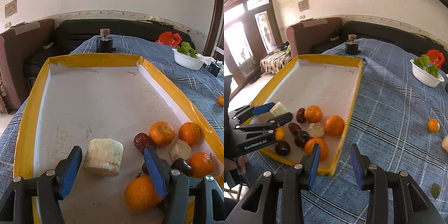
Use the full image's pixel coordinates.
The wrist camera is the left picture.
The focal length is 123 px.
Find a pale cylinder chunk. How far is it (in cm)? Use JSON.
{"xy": [104, 157], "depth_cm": 10.6}
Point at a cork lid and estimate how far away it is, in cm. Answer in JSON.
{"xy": [105, 32], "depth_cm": 35.9}
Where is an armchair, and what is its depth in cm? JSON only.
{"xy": [14, 61], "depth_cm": 79.8}
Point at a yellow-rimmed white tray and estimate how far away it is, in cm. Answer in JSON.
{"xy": [38, 101], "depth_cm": 16.2}
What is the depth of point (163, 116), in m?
0.197
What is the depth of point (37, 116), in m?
0.152
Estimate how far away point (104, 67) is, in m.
0.289
